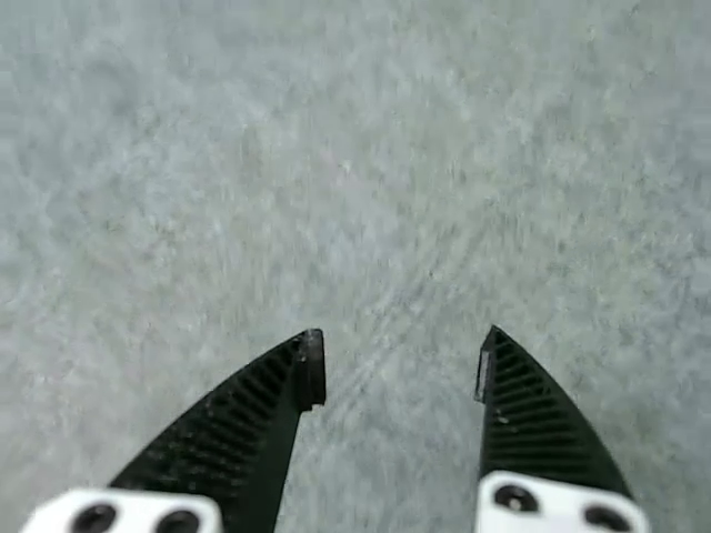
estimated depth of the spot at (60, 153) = 28.2 centimeters.
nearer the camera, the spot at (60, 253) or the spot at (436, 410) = The spot at (436, 410).
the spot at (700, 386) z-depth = 22.9 centimeters.
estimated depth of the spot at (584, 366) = 23.3 centimeters.
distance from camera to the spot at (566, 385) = 23.1 centimeters.
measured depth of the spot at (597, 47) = 27.8 centimeters.
